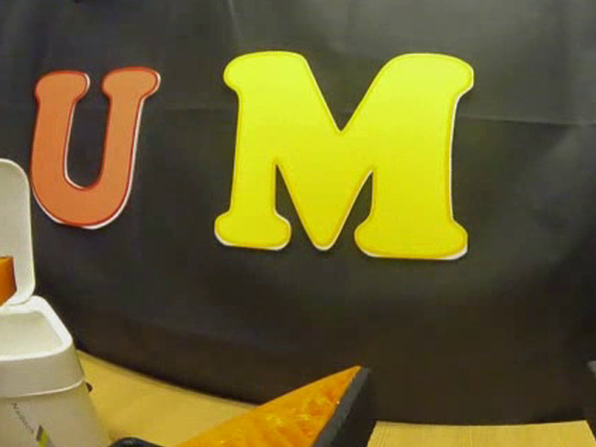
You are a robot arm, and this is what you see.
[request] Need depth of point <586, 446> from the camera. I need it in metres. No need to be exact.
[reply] ~0.51 metres
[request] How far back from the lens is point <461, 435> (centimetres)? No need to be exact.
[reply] ~62 centimetres
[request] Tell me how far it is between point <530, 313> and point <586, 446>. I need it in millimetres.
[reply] ~284 millimetres
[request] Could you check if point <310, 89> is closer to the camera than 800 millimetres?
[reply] yes
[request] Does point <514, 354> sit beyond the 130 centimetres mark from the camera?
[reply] no
